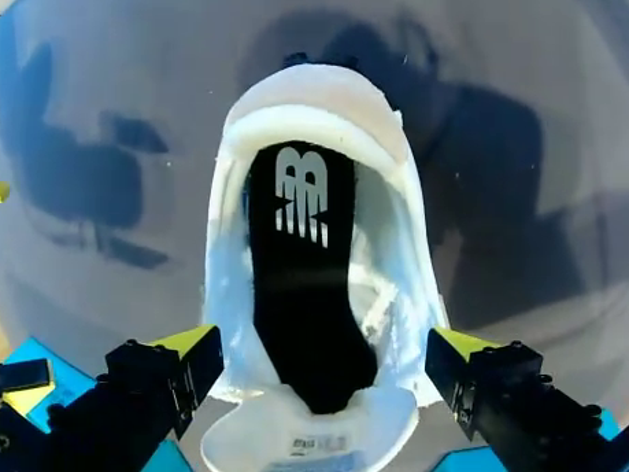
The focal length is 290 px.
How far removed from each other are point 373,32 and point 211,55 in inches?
4.42

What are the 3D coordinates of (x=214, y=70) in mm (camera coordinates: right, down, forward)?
(-71, -114, 170)

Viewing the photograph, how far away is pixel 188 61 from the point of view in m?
0.17

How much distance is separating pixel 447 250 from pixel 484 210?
3.9 centimetres

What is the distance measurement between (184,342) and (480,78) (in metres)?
0.22

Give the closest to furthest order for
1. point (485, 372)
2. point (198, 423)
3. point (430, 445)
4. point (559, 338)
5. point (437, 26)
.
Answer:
point (485, 372) → point (437, 26) → point (559, 338) → point (430, 445) → point (198, 423)

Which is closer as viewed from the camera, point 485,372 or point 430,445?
point 485,372

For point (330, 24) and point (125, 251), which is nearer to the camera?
point (330, 24)

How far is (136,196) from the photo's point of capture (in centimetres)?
20.8

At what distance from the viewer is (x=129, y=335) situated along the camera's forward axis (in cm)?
26.6

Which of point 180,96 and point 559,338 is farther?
point 559,338

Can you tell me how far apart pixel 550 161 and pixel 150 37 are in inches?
12.88

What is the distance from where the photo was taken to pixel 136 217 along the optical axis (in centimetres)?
21.5

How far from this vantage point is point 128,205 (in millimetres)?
212

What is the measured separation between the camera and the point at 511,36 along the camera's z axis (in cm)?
13.4

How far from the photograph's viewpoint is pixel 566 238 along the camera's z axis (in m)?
0.17

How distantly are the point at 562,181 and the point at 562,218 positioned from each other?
31mm

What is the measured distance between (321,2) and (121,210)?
0.756 feet

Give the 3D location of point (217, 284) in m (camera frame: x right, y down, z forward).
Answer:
(-0.045, 0.023, 0.129)

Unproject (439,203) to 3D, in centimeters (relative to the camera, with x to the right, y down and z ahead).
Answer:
(8.4, -2.1, 18.2)

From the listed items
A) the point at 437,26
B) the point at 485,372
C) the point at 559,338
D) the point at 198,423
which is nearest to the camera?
the point at 485,372

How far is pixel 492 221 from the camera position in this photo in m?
0.18

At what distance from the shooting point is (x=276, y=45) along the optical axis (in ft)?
0.53
